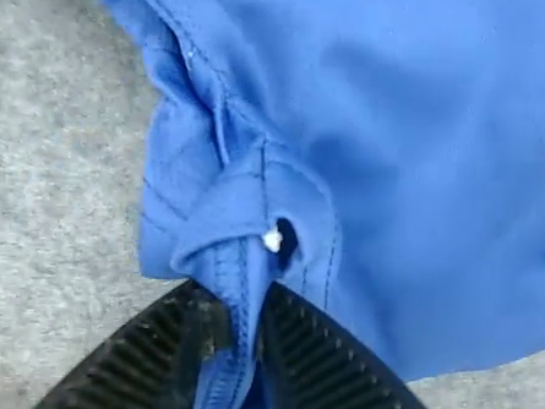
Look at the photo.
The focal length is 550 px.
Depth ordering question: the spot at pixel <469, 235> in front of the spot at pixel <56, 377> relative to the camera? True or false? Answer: true
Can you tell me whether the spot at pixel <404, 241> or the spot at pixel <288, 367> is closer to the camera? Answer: the spot at pixel <288, 367>
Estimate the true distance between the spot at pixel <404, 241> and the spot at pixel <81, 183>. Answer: approx. 0.101 metres
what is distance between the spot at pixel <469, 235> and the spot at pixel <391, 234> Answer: approx. 0.024 metres
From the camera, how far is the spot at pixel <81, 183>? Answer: approx. 0.172 metres
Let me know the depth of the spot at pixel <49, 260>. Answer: approx. 0.181 metres
